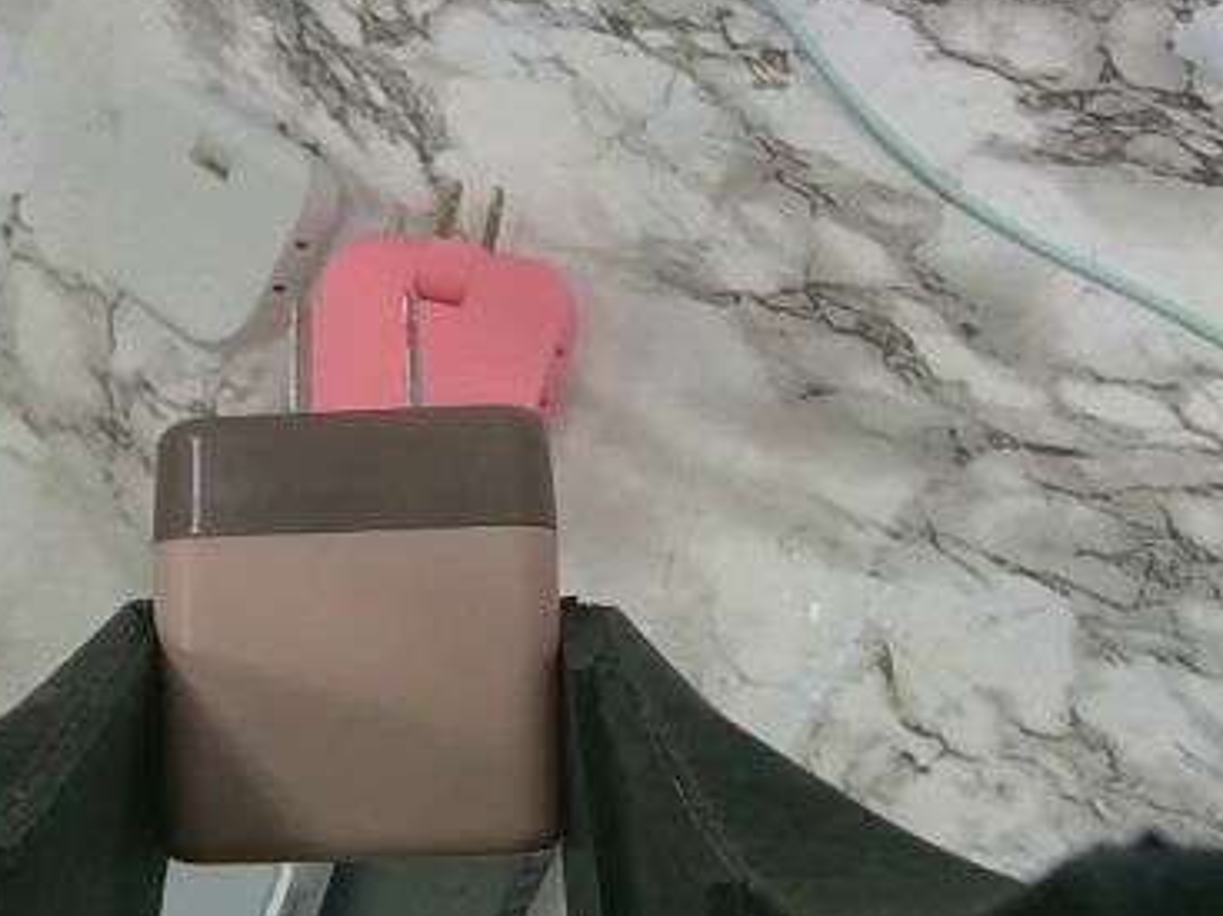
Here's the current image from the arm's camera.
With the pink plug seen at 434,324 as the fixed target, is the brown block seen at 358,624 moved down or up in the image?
up
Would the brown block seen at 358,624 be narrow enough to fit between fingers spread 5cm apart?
yes
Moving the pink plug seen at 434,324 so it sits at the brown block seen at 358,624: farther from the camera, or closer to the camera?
closer
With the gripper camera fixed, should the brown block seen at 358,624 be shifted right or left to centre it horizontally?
right
